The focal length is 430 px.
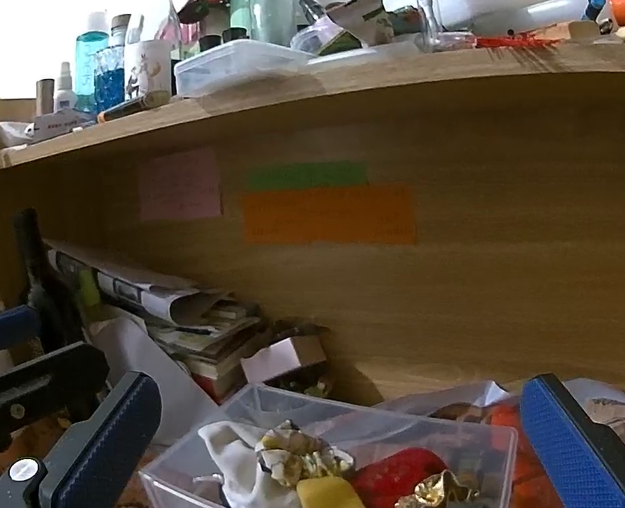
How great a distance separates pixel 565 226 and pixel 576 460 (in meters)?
0.369

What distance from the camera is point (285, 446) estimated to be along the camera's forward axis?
0.296 metres

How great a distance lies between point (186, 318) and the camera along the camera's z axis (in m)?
0.470

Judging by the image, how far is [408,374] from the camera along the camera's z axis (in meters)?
0.482

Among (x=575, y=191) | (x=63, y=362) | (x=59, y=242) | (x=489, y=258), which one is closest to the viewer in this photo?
(x=63, y=362)

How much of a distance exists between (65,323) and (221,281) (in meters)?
0.217

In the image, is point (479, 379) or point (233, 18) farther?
point (479, 379)

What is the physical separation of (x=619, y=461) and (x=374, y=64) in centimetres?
20.5

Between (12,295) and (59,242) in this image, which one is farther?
(59,242)

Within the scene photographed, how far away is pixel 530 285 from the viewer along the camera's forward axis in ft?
1.322

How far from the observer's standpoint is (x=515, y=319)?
1.368ft

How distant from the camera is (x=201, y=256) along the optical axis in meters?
0.563

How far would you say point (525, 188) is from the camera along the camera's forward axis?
1.258 feet

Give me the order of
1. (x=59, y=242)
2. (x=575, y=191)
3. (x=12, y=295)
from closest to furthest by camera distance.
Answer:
(x=575, y=191)
(x=12, y=295)
(x=59, y=242)

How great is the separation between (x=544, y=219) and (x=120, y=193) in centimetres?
56.4

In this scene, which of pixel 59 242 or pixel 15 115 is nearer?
pixel 15 115

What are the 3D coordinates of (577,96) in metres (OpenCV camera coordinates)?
(0.196, -0.120, 0.263)

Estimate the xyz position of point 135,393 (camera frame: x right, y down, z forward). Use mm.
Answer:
(-42, 32, 92)

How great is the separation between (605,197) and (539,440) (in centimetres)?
36.4

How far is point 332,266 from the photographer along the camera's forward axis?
491mm

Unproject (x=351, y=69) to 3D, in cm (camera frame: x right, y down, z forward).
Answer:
(2.0, -9.8, 21.4)

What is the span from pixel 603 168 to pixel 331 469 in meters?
0.366

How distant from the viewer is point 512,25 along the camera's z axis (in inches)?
8.54
